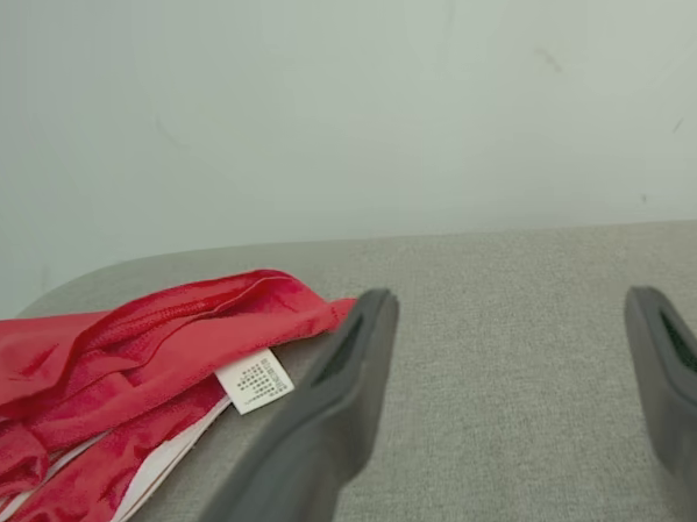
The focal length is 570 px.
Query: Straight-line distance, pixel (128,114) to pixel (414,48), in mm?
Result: 316 mm.
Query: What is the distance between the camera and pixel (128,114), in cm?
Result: 68.7 cm.
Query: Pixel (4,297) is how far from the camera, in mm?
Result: 833 mm.
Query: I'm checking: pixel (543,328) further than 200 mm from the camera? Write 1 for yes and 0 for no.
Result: 1
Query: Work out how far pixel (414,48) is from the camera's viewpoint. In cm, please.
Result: 60.8 cm.
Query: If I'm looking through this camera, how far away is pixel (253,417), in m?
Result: 0.286 m.
